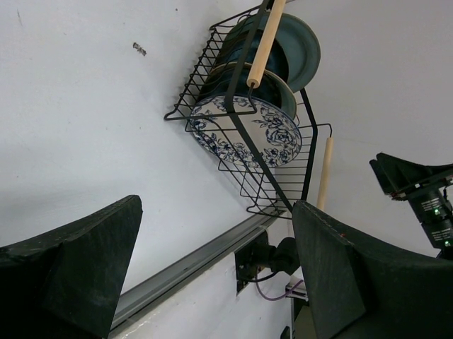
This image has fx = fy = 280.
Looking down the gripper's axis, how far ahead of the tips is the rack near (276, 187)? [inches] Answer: 10.1 in.
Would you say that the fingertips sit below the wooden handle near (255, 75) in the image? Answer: Yes.
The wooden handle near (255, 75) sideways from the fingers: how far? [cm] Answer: Right: 4.4 cm.
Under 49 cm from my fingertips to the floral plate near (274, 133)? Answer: Yes.
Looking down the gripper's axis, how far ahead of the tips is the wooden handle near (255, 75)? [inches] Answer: 10.4 in.
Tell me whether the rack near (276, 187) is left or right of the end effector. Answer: Right.
